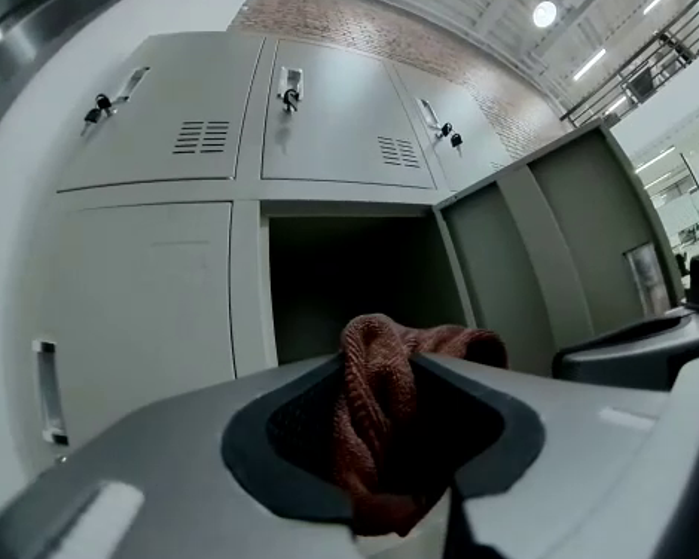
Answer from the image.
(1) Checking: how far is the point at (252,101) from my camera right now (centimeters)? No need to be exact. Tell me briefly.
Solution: The point at (252,101) lies at roughly 26cm from the camera.
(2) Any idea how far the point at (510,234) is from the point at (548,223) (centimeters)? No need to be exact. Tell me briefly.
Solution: Taking depth into account, the point at (510,234) and the point at (548,223) are 5cm apart.
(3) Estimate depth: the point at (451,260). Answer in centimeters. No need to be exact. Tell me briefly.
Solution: The z-distance from the camera to the point at (451,260) is 29cm.
